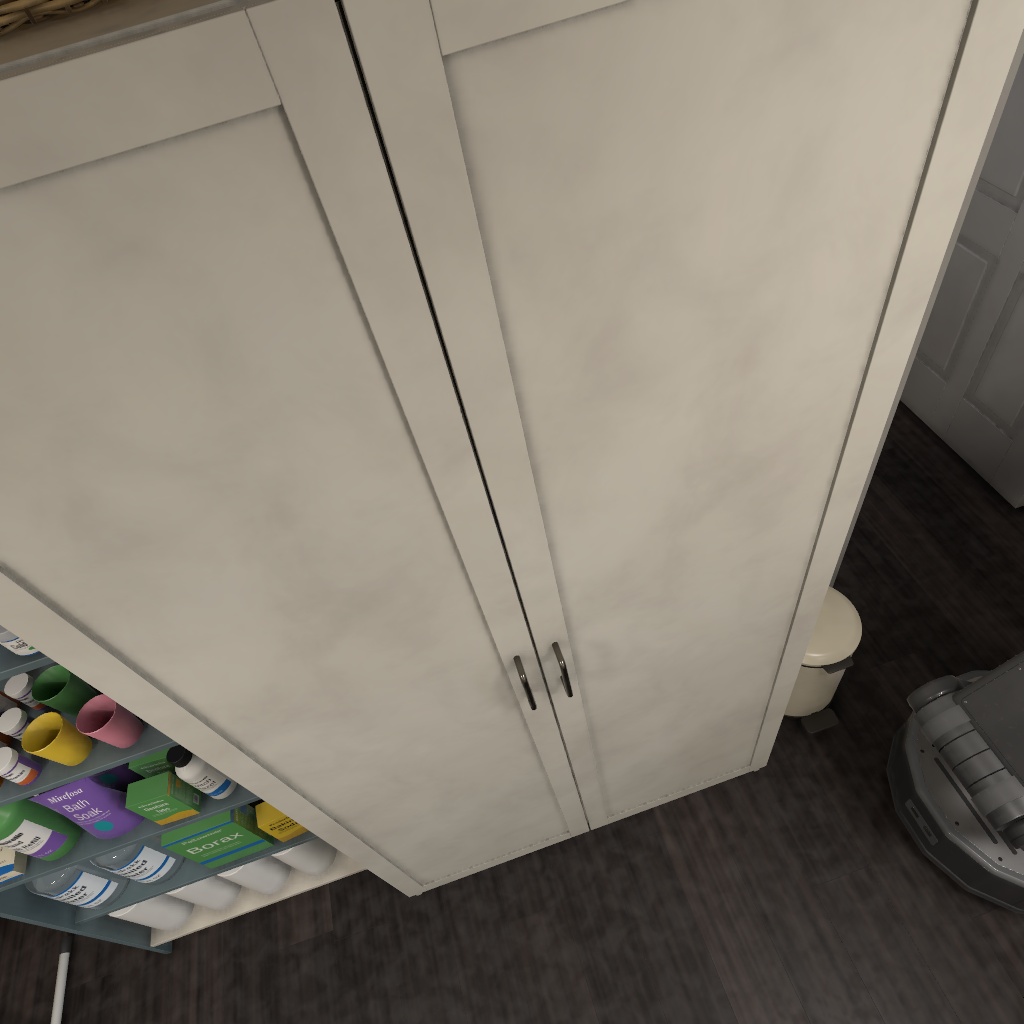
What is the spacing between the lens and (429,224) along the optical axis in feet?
1.645

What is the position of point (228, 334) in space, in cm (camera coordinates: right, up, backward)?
(-21.9, 13.7, -52.5)

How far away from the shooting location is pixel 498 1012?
1.646 metres

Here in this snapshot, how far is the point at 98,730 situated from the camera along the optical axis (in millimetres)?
1055

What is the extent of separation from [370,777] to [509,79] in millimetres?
1071

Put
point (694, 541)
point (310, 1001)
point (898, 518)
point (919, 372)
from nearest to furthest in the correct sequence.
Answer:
point (694, 541) → point (310, 1001) → point (898, 518) → point (919, 372)

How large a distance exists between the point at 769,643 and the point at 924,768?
27.91 inches

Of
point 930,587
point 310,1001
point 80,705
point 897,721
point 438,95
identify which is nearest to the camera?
point 438,95

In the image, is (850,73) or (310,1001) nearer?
(850,73)

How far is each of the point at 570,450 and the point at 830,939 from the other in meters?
1.576

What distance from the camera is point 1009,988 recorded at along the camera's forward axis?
1.516m

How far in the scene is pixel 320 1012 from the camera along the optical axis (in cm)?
170.8

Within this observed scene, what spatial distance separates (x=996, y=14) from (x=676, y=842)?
5.941 ft

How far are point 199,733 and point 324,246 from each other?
0.703 m

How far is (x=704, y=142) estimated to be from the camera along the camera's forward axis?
52.2cm

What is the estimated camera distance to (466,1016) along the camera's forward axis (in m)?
1.652

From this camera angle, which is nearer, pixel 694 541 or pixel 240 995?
pixel 694 541

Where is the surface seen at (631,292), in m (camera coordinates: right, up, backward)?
(0.106, 0.195, -0.603)

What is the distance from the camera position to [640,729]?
1.375 metres

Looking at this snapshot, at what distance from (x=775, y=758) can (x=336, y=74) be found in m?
1.959

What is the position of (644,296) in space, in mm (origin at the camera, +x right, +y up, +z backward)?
(119, 193, -610)

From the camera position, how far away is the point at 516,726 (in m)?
1.196

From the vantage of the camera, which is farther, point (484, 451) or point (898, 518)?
point (898, 518)
